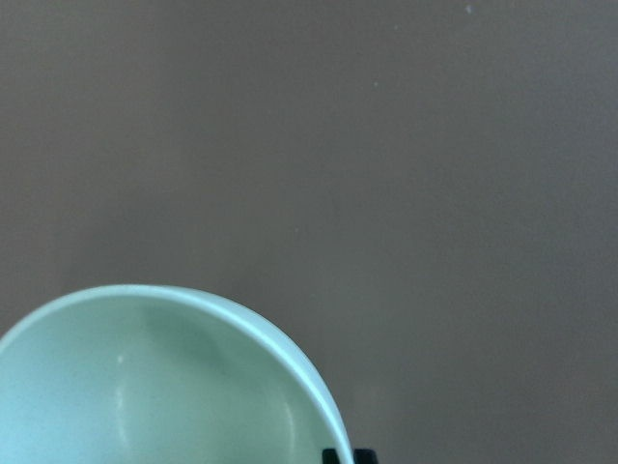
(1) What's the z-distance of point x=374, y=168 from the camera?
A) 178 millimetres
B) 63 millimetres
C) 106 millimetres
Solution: A)
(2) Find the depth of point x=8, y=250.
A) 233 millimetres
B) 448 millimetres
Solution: A)
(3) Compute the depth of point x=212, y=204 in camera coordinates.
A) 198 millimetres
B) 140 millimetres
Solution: A)
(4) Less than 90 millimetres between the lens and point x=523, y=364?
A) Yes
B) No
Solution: B)
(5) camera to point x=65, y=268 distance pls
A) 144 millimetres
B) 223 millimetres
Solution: B)
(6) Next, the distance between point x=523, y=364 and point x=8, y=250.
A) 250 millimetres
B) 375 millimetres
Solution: A)
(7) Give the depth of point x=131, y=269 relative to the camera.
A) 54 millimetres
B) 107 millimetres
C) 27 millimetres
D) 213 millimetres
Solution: D)
